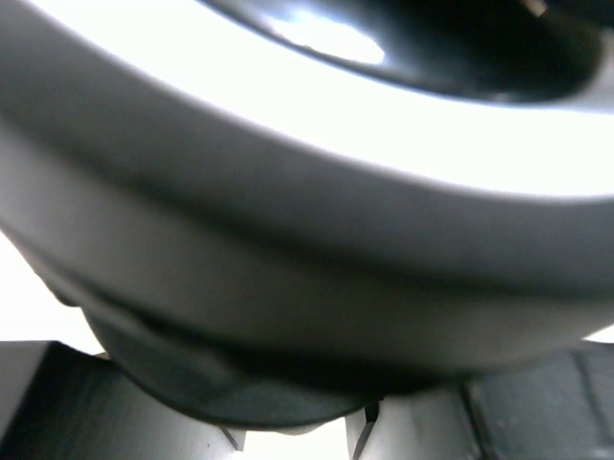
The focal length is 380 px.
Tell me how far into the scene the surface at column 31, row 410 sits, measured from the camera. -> 3.1 cm.
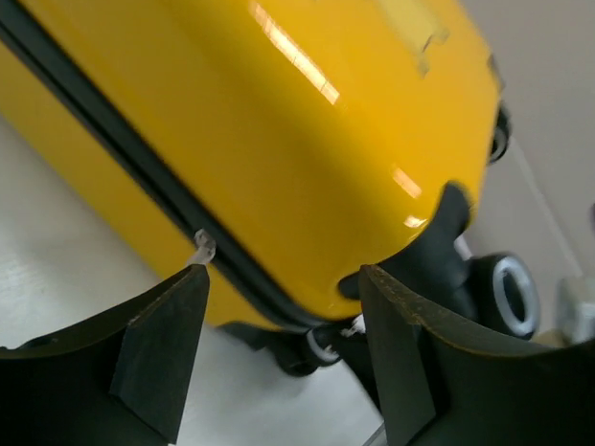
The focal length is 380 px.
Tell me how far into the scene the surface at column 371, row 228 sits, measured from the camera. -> 18.6 cm.
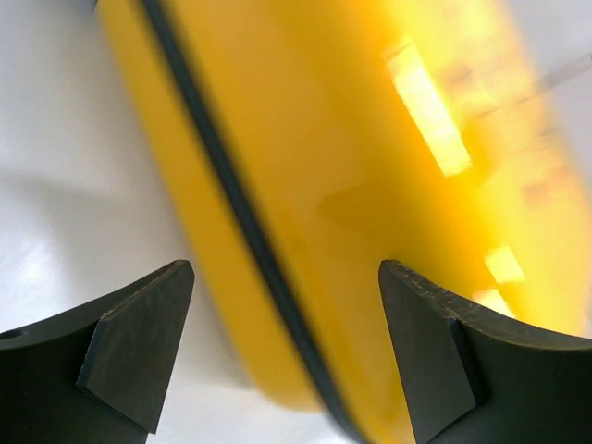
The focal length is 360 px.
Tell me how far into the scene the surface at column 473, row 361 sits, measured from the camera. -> 7.1 cm.
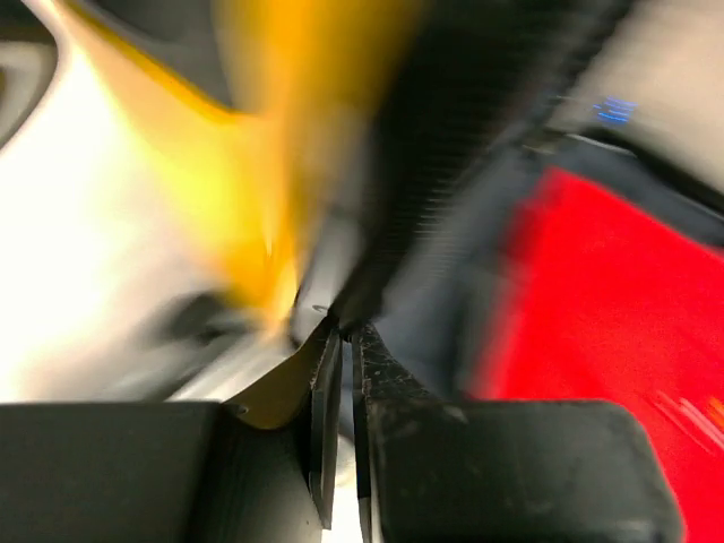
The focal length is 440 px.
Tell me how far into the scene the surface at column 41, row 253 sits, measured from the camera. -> 27.5 cm.
